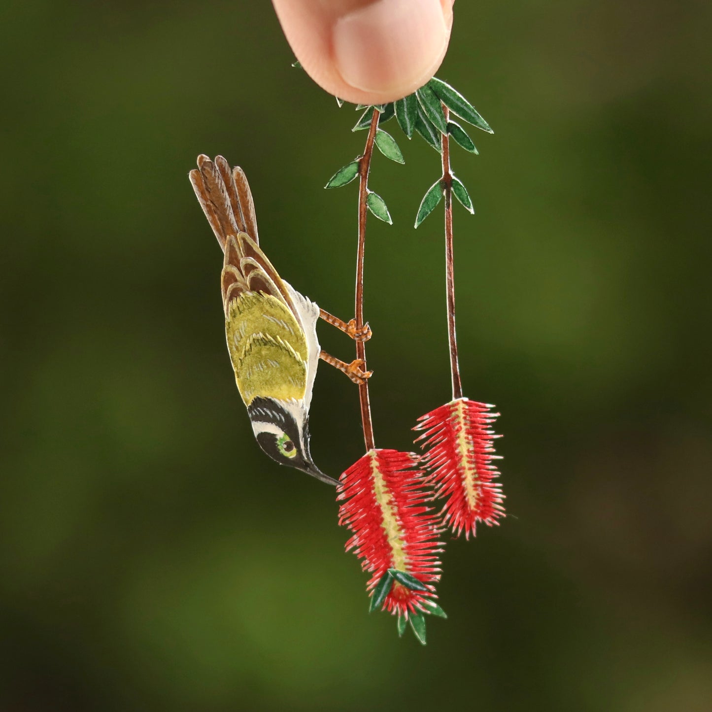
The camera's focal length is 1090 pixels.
Q1. What's the z-distance of the spot at pixel (240, 310) from the camera in mm? Roughly is fine.
A1. Estimated at 121 millimeters.

Q2. What's the z-distance of the paper plant stem at (358, 277) from the camera in mm? Roughly is fine.
A2. Estimated at 121 millimeters.

Q3. What's the z-distance of the paper bird sculpture at (266, 323) from the camera in mm? Roughly is fine.
A3. Estimated at 120 millimeters.

Q4. What's the z-distance of the spot at pixel (417, 5) from the camera in mm? Roughly is fine.
A4. Estimated at 105 millimeters.

